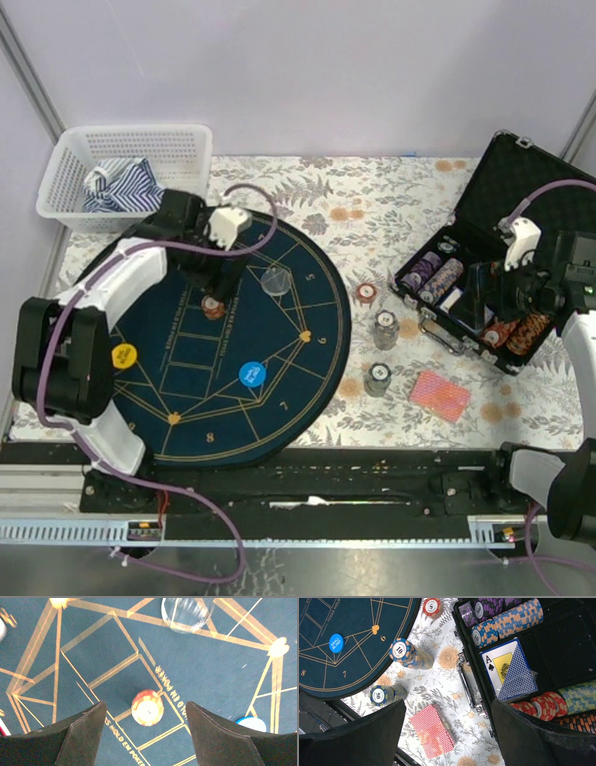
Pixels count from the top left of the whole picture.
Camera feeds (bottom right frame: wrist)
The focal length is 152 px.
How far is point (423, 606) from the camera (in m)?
0.308
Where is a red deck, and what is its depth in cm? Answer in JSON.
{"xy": [432, 731], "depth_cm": 29.9}
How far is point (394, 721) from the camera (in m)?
0.119
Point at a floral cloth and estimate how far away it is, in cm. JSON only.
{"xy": [446, 668], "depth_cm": 31.2}
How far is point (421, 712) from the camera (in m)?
0.308
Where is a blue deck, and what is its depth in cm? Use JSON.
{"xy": [514, 677], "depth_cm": 24.6}
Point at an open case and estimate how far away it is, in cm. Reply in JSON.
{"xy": [569, 643], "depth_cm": 23.7}
